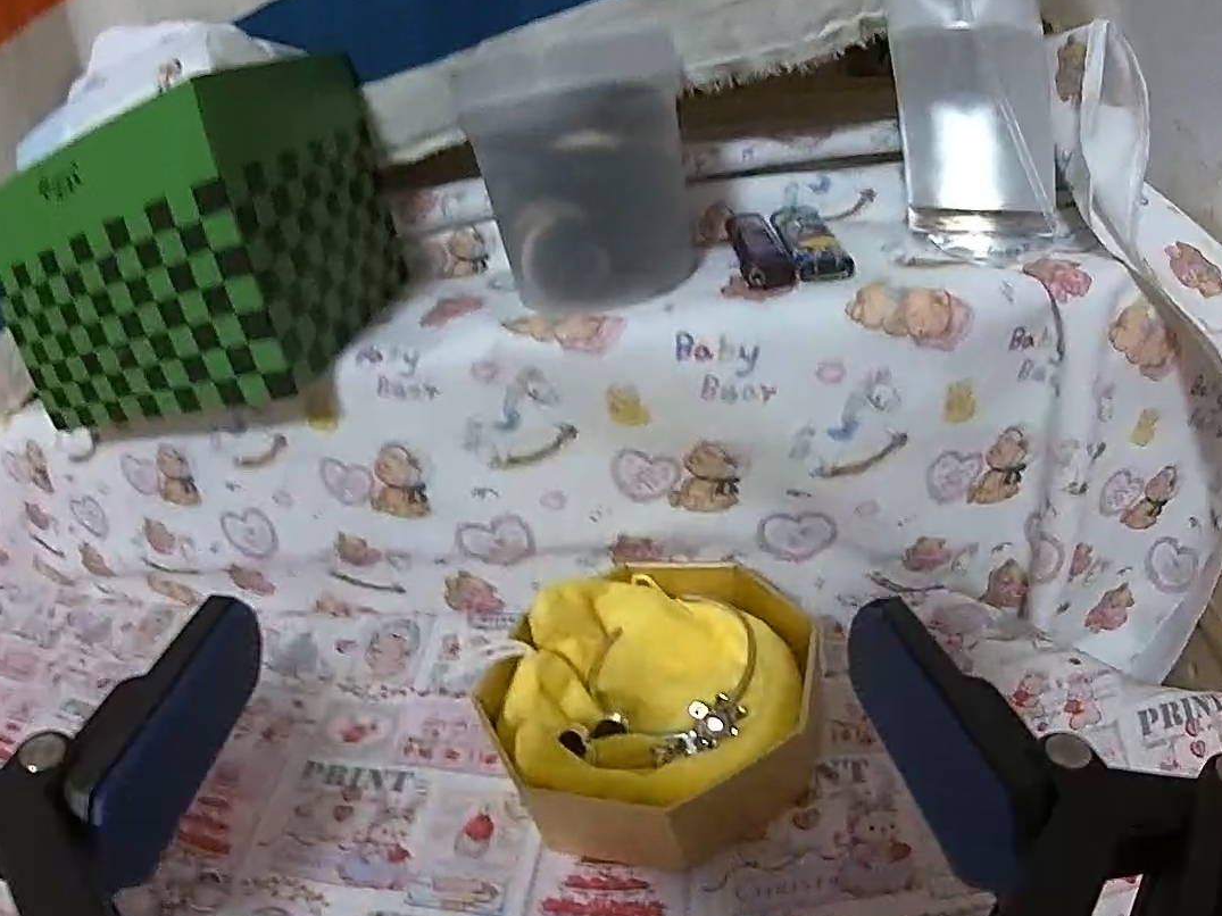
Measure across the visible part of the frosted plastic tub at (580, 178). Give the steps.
True size ≈ 7.9 cm
Edge pixels: (489, 197), (684, 152)
Apparent size = √((684 − 489)² + (197 − 152)²) = 200 px
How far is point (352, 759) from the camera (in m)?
0.261
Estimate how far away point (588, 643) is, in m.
0.269
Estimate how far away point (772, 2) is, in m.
0.250
